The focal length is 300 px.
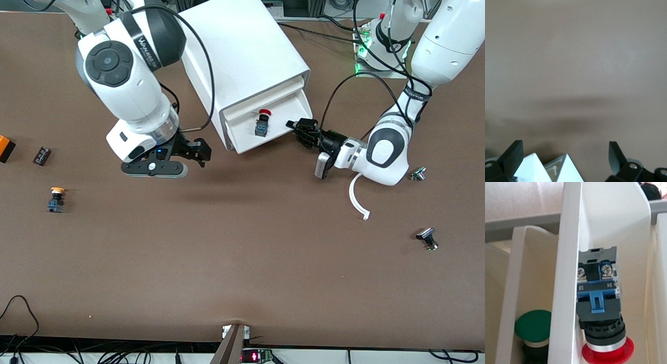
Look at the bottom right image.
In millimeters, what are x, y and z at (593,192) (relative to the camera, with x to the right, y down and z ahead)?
(14, -63, 241)

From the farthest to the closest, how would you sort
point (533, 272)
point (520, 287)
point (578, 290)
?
point (533, 272) > point (520, 287) > point (578, 290)

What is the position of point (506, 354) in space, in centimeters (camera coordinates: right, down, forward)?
(-5.4, 6.4, 22.9)

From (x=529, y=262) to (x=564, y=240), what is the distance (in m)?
0.11

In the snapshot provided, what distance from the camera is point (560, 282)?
0.16 m

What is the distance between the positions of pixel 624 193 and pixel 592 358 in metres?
0.13

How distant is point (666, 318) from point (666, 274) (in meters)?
0.04

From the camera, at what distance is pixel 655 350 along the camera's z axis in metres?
0.25

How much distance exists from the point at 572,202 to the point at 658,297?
108 mm

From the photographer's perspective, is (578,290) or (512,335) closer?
(578,290)

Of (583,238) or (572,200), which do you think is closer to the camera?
(572,200)

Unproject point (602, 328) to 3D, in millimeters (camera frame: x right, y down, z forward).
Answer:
(18, 38, 198)

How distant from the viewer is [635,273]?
306 millimetres

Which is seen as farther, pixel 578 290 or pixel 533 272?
pixel 533 272

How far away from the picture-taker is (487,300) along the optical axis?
0.32 m

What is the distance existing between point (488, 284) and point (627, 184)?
17.6 centimetres

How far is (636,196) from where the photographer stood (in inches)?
9.91

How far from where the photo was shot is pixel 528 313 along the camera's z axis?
0.25 meters

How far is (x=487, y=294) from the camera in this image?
317mm

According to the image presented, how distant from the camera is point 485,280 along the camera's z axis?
31.9 centimetres

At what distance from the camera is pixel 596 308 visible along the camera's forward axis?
18.9cm

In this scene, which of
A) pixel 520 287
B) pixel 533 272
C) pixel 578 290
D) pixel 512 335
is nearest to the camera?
pixel 578 290
